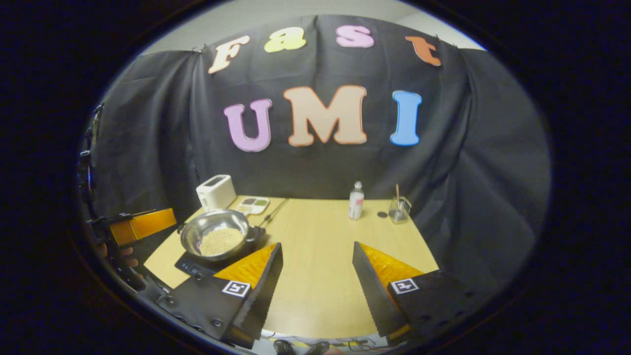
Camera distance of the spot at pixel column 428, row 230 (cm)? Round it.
83

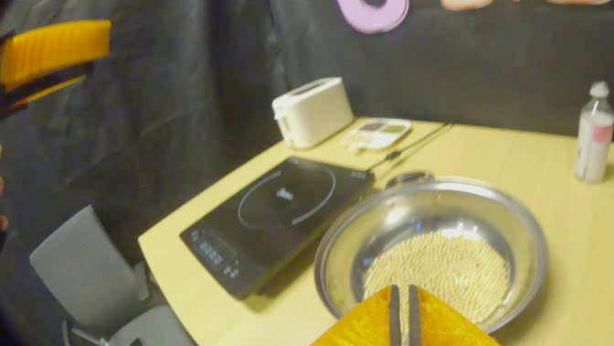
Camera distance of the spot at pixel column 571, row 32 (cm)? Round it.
32

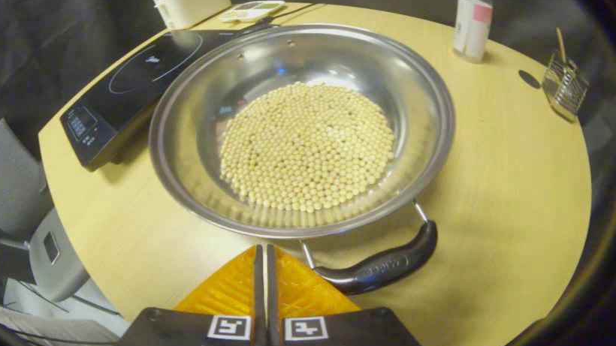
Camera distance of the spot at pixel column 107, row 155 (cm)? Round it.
20

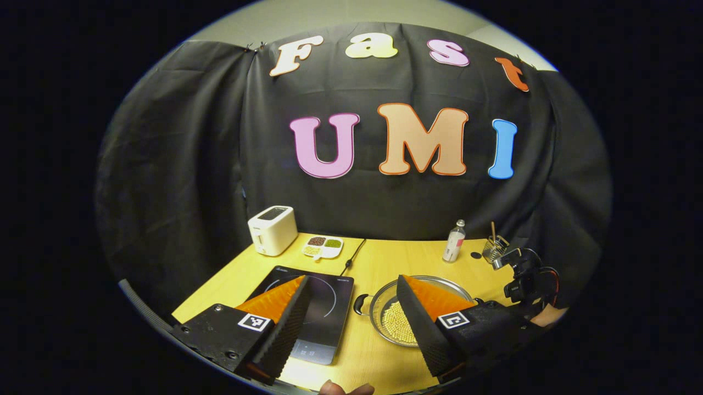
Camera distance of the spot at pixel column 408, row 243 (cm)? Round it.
70

